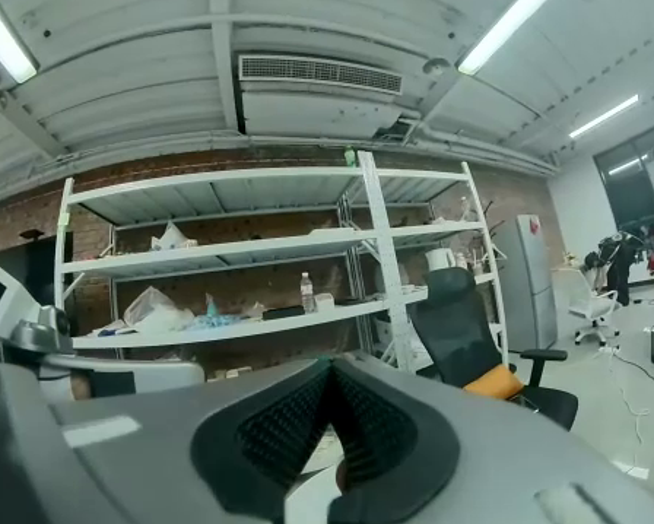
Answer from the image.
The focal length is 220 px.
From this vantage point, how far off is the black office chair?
99 centimetres
